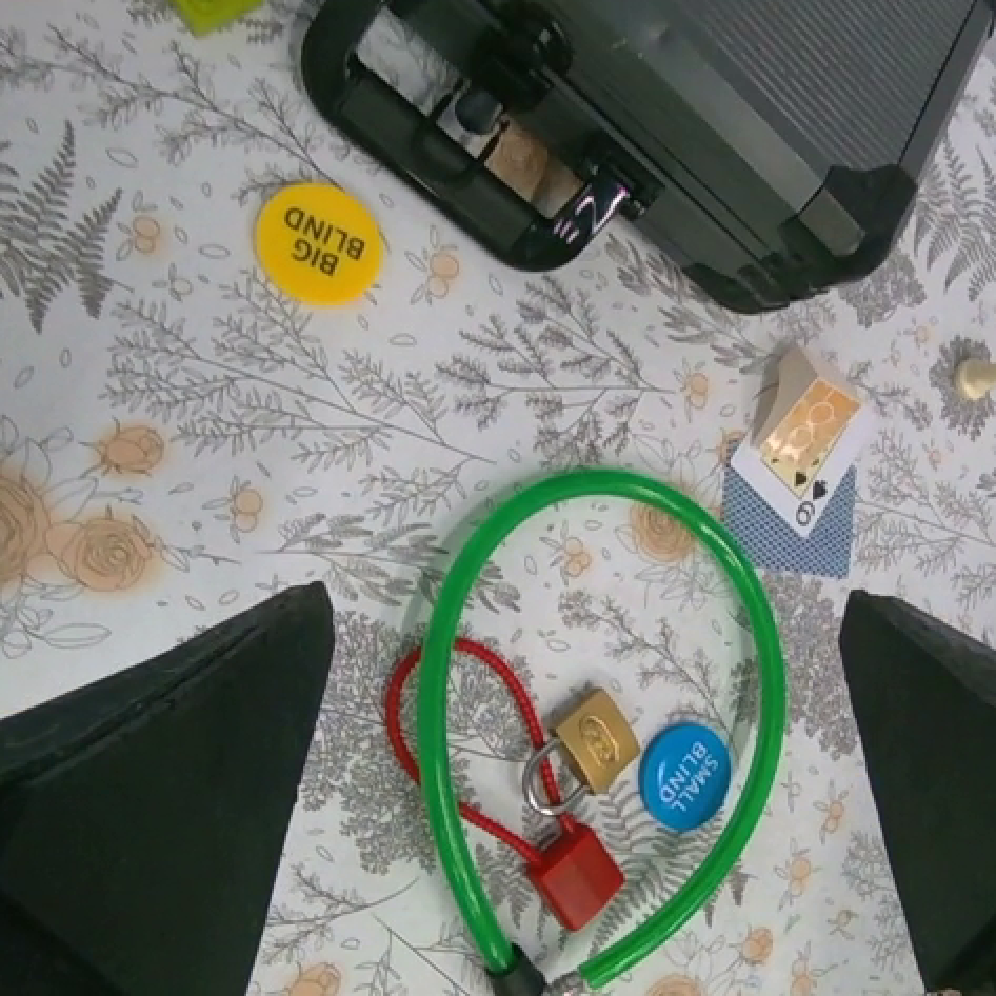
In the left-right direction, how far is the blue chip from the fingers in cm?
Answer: Right 4.3 cm.
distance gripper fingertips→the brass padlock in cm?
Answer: 26.8 cm.
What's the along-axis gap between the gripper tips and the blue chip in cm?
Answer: 10.0 cm.
